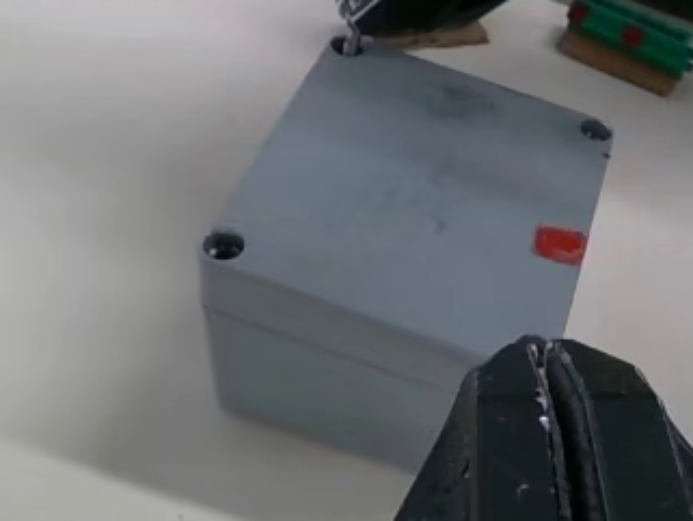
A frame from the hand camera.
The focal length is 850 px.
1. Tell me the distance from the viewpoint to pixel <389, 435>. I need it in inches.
Looks like 7.1 in.
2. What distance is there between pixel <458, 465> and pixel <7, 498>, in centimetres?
It comes to 14.4 cm.
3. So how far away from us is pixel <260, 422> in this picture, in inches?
Looks like 7.9 in.
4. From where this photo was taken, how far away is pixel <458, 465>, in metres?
Pixel <458, 465> sits about 0.072 m away.
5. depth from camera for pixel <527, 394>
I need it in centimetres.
That's 7.6 cm.
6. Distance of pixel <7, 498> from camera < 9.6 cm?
no
